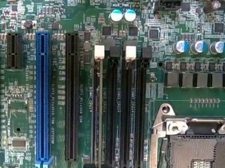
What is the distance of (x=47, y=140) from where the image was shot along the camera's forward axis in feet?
0.566

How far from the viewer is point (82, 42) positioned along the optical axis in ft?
0.595

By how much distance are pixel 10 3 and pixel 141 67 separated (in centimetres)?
10.3

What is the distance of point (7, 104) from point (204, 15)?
0.155 m

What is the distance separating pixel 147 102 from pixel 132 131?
2.4 cm

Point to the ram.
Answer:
[101,129]

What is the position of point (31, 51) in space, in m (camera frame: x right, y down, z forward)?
(-0.059, -0.024, 0.178)

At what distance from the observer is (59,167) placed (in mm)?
183

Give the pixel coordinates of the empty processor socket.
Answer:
[201, 159]

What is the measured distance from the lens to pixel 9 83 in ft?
0.580

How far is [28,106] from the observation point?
0.587 feet

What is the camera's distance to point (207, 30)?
191 millimetres

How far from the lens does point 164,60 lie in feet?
0.617

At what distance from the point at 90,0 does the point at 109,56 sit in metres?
0.042

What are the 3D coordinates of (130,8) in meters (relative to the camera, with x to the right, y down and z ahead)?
(0.012, -0.054, 0.184)

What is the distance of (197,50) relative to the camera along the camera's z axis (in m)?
0.183
